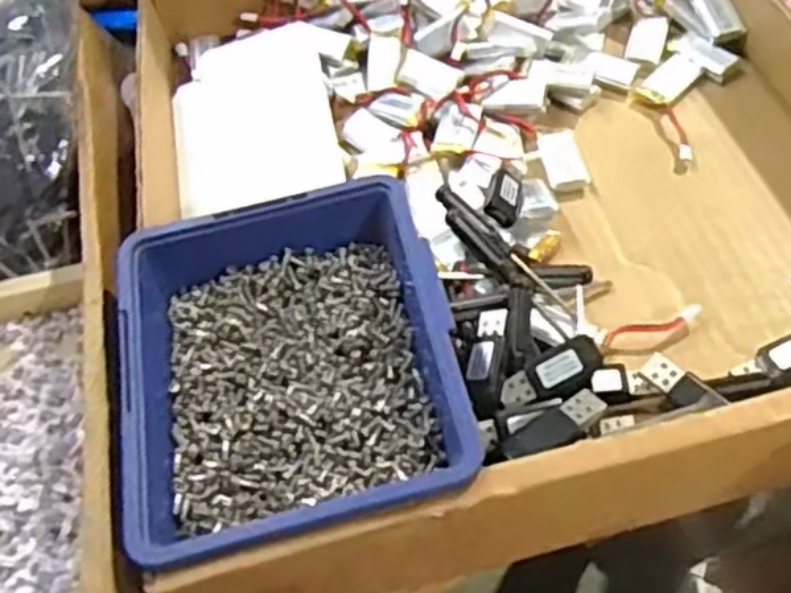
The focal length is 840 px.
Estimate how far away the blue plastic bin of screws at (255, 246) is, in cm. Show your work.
Endpoints: (118, 409), (453, 327)
True span ≈ 13.7 cm
Apparent span = √((453 - 118)² + (409 - 327)²) = 345 px
Depth = focal length × true span / apparent span = 840 × 13.7 / 345 = 33.4 cm
